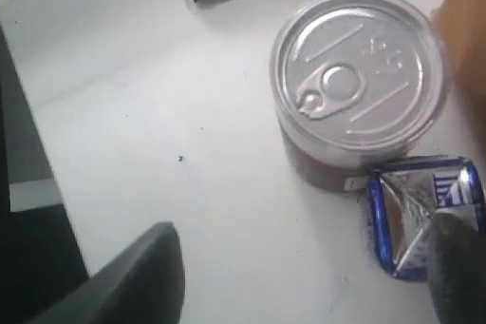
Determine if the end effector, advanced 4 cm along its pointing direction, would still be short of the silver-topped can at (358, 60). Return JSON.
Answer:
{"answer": true}
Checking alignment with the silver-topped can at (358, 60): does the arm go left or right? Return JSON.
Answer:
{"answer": "right"}
